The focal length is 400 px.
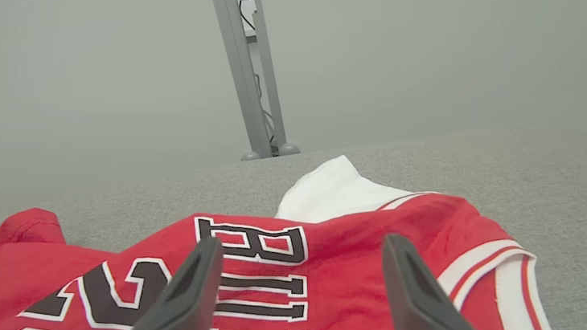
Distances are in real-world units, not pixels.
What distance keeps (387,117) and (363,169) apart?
1.180ft

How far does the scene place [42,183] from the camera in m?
0.746

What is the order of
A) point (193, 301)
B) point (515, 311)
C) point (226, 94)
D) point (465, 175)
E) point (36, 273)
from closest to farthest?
point (193, 301)
point (515, 311)
point (36, 273)
point (465, 175)
point (226, 94)

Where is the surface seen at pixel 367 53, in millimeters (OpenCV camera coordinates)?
(120, -180, 646)

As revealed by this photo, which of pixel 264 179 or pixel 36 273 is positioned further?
pixel 264 179

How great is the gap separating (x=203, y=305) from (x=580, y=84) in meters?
0.783

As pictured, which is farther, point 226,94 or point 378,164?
point 226,94

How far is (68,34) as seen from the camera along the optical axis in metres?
0.617

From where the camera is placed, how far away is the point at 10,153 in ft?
2.346

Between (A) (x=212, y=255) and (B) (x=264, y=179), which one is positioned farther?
(B) (x=264, y=179)

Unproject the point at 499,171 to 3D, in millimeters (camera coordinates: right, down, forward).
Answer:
(175, 6, 331)

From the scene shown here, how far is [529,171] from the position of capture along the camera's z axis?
0.326 metres

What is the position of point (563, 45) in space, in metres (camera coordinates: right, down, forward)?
(0.432, -0.192, 0.626)

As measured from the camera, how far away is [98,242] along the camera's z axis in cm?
31.7

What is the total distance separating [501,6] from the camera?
60.2 centimetres

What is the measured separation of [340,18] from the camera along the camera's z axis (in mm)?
621

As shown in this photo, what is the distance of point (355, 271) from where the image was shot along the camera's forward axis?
0.207 meters

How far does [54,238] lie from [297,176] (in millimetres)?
204

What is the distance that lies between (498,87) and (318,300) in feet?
1.994

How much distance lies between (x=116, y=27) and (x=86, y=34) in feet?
0.162

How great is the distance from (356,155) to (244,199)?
12.6cm

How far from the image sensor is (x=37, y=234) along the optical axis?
0.278 metres

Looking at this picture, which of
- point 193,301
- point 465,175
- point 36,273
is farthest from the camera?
point 465,175
